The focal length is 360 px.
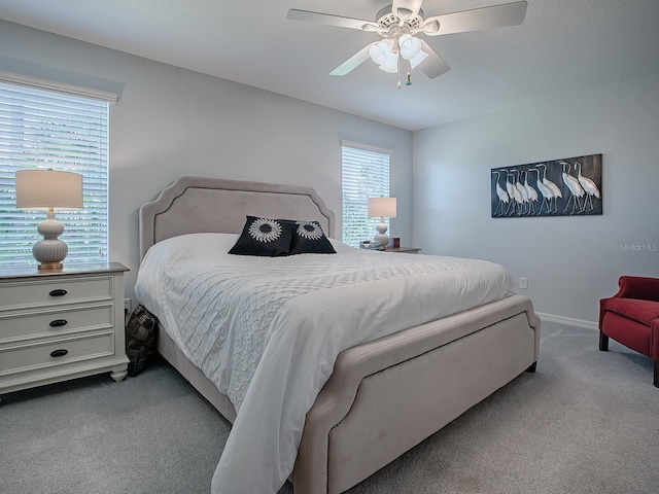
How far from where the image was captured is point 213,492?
113cm

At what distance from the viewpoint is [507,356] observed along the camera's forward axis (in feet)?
6.90

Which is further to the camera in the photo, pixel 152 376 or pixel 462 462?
pixel 152 376

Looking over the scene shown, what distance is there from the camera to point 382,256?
9.56ft

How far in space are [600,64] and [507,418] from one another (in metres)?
2.98

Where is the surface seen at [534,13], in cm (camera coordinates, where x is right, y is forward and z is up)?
(132, 231, 150)

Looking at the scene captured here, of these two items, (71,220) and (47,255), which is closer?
(47,255)

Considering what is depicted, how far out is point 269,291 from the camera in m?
1.43

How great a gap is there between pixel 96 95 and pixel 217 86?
101cm

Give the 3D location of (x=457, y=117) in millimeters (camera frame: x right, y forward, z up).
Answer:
(1608, 4512, 1621)

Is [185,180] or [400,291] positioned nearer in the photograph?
[400,291]

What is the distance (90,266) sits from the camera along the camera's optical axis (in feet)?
8.04

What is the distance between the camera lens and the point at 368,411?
1312mm

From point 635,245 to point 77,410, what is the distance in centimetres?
449

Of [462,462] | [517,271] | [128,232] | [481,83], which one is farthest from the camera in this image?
[517,271]

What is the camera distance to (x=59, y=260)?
2.29 meters

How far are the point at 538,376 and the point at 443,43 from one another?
247 cm

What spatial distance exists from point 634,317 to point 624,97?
83.1 inches

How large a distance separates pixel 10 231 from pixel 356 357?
263 cm

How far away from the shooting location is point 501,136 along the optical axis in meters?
4.20

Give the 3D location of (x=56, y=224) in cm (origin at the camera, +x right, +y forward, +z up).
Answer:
(-175, 230, 14)

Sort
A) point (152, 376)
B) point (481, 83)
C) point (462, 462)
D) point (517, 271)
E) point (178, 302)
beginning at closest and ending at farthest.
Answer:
1. point (462, 462)
2. point (178, 302)
3. point (152, 376)
4. point (481, 83)
5. point (517, 271)

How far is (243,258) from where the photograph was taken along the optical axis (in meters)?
2.50
